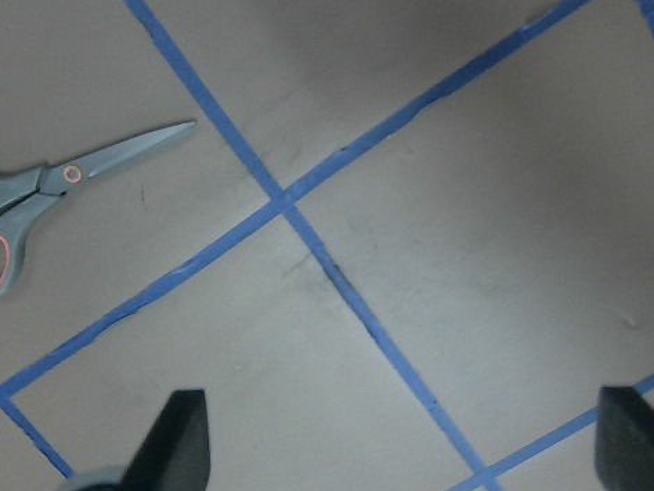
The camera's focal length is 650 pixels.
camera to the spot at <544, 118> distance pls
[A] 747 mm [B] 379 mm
B
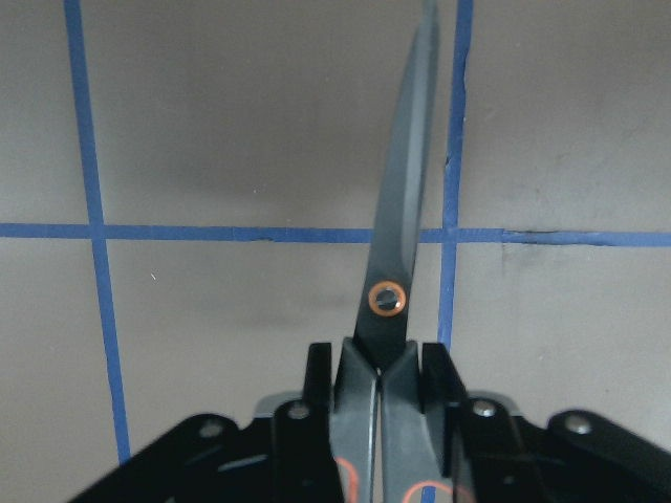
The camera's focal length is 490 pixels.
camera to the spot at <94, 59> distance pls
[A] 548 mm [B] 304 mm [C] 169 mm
B
